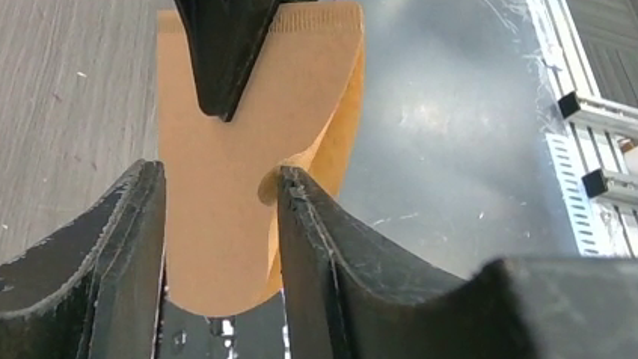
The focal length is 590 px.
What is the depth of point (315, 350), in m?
0.09
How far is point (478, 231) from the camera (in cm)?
61.9
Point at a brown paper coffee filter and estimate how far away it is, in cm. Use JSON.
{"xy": [296, 119], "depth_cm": 16.9}
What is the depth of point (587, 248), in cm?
66.0
